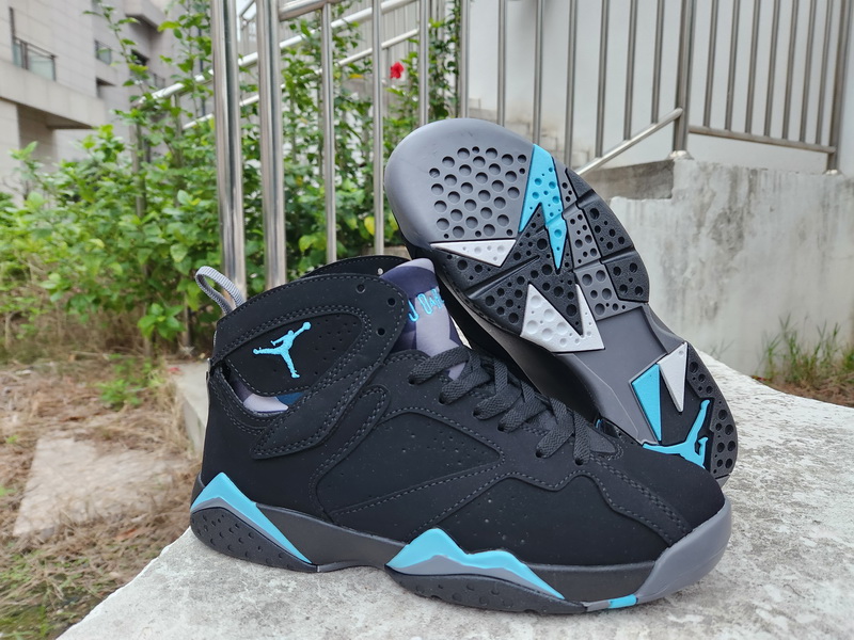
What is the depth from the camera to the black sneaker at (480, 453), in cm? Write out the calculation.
Opposite edges: (191, 496), (729, 503)
Physical size across the line of sight ≈ 29.1 cm
Apparent size = √((729 − 191)² + (503 − 496)²) = 538 px
Focal length ≈ 570 px
Depth = focal length × physical size ÷ apparent size = 570 × 29.1 ÷ 538 = 30.8 cm
